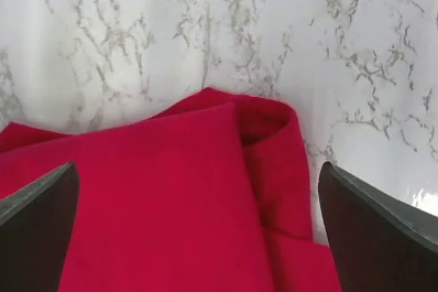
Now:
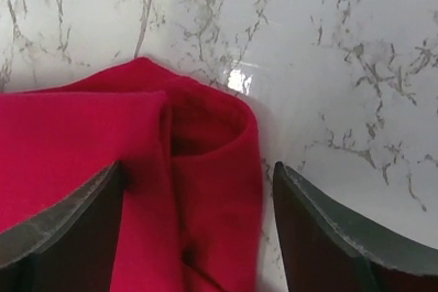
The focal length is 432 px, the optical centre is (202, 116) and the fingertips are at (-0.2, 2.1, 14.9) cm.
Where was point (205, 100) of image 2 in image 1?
[259, 106]
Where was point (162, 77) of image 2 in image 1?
[225, 97]
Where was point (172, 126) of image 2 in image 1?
[239, 126]
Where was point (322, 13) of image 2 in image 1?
[327, 39]
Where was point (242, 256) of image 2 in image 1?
[302, 208]
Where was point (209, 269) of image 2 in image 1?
[280, 223]
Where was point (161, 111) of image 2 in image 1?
[234, 115]
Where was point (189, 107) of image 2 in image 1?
[249, 112]
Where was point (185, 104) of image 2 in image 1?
[246, 110]
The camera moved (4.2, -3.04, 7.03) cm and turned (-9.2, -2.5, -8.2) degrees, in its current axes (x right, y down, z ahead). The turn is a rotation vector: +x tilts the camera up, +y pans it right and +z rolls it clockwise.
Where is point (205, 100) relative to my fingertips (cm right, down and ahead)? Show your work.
Same point in image 1: (259, 106)
Lens distortion: small
Without the rotation = (259, 106) rotated by (9.2, 2.5, 8.2) degrees = (285, 46)
Shift in x = 285 - 205 = 80 px
Pixels from centre = 285 - 202 = 83 px
Depth = (focal length × move right - pixels from centre × move ahead) / shift = (432 × 4.2 - 83 × 7.03) / 80 = (1814.4 - 583.49) / 80 = 1230.91 / 80 = 15.4 cm
Right of the camera = (x - centre x) × depth / focal length = (205 - 202) × 15.4 / 432 = 0.1 cm
Down from the camera = (y - centre y) × depth / focal length = (100 - 116) × 15.4 / 432 = -0.6 cm
Offset = (right, down, depth) - fingertips = (0.1, -0.6, 15.4) - (-0.2, 2.1, 14.9) = (0.3, -2.7, 0.5) cm
Between the fingers? no
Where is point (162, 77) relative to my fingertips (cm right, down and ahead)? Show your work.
Same point in image 1: (225, 97)
Lens distortion: small
Without the rotation = (225, 97) rotated by (9.2, 2.5, 8.2) degrees = (252, 31)
Shift in x = 252 - 162 = 90 px
Pixels from centre = 252 - 202 = 50 px
Depth = (focal length × move right - pixels from centre × move ahead) / shift = (432 × 4.2 - 50 × 7.03) / 90 = (1814.4 - 351.5) / 90 = 1462.9 / 90 = 16.3 cm
Right of the camera = (x - centre x) × depth / focal length = (162 - 202) × 16.3 / 432 = -1.5 cm
Down from the camera = (y - centre y) × depth / focal length = (77 - 116) × 16.3 / 432 = -1.5 cm
Offset = (right, down, depth) - fingertips = (-1.5, -1.5, 16.3) - (-0.2, 2.1, 14.9) = (-1.3, -3.6, 1.4) cm
Between the fingers? no
